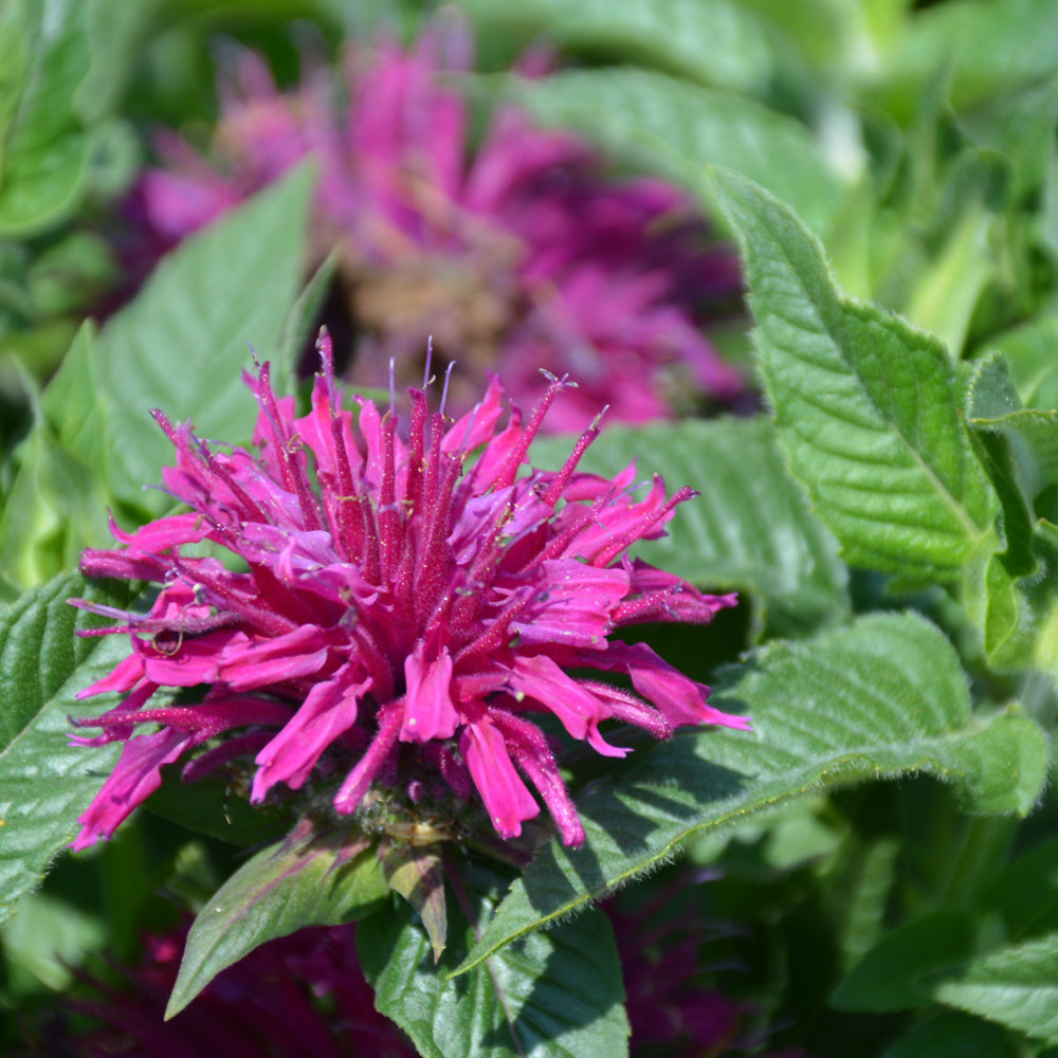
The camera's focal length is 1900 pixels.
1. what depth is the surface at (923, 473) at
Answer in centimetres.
16.5 centimetres.
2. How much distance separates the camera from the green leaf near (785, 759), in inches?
6.0 inches.
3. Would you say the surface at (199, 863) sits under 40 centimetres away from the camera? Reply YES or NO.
YES.
